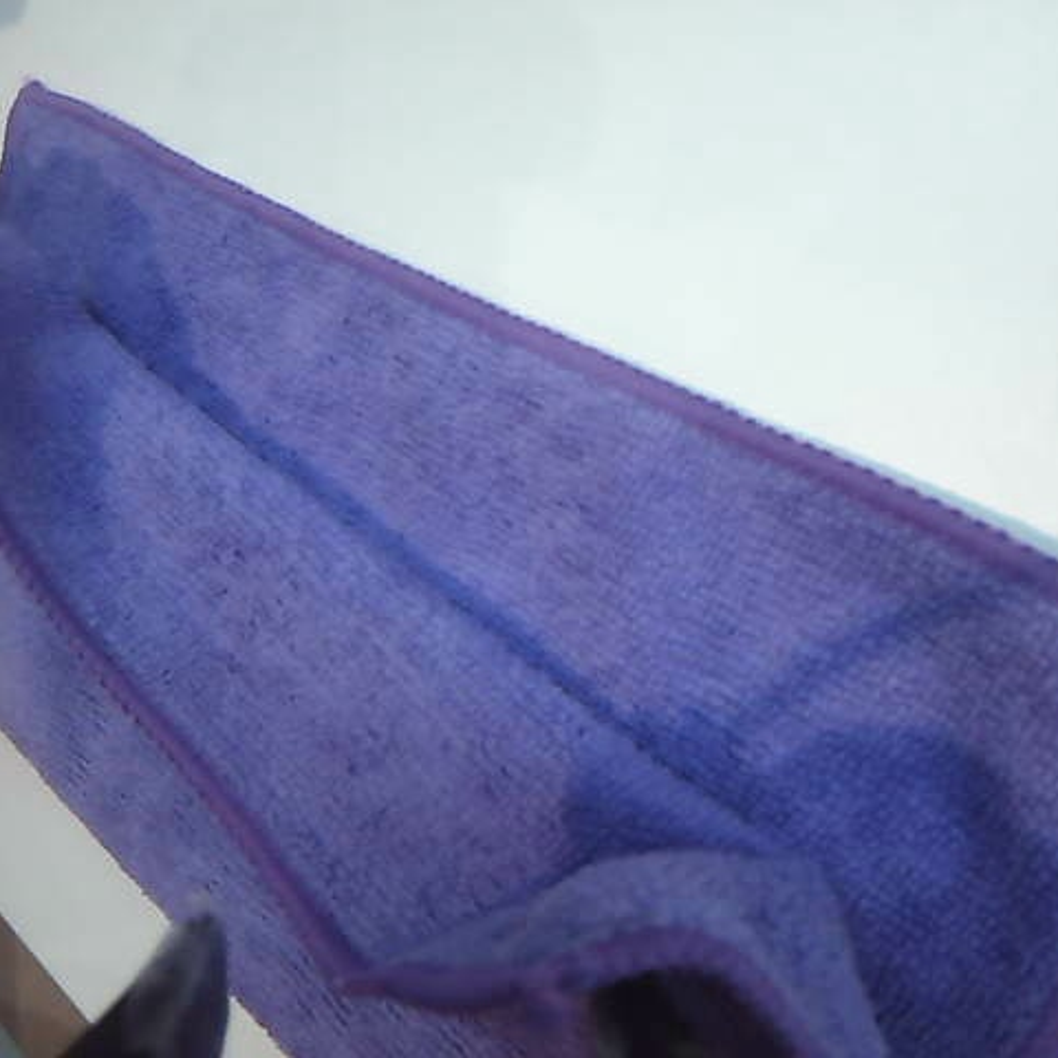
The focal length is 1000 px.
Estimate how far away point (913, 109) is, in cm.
14.1
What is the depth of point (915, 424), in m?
0.14
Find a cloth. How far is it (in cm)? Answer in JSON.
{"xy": [516, 664], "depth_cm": 16.6}
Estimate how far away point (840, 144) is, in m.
0.15
